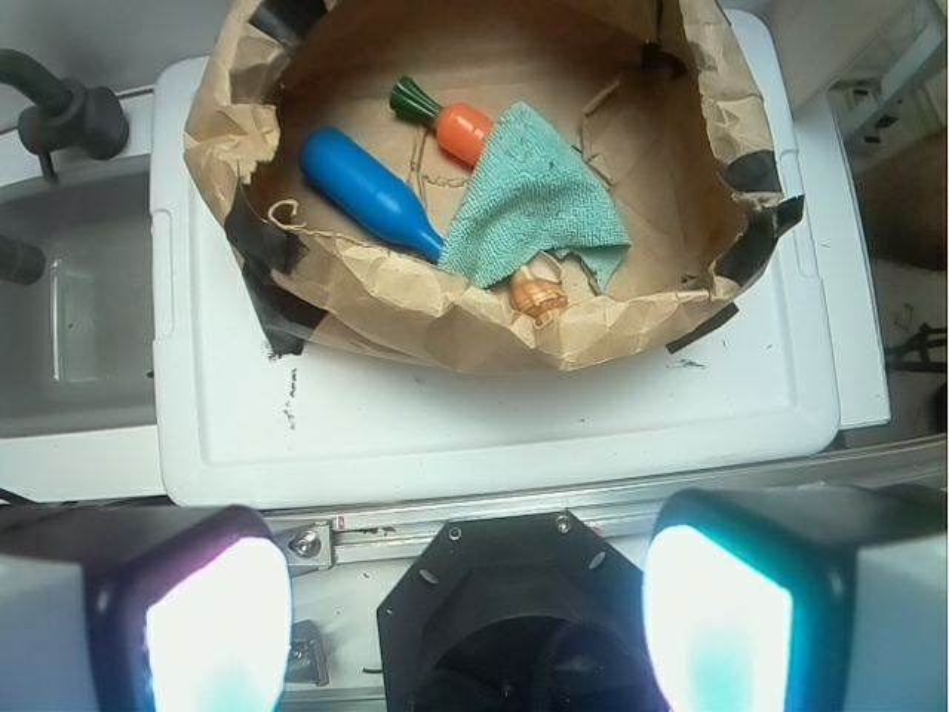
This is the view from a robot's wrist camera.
- the bottle at x=368, y=195 how wide
A) 7.2 centimeters
B) 30.9 centimeters
C) 14.9 centimeters
D) 3.5 centimeters
- D)
- Please tell me how long the bottle at x=368, y=195 is.
A) 19.6 centimeters
B) 10.4 centimeters
- B)
- how far is the carrot at x=450, y=125 from the cloth at x=536, y=209 in real life
A) 4.7 centimeters
B) 2.8 centimeters
C) 13.1 centimeters
D) 7.8 centimeters
- D)
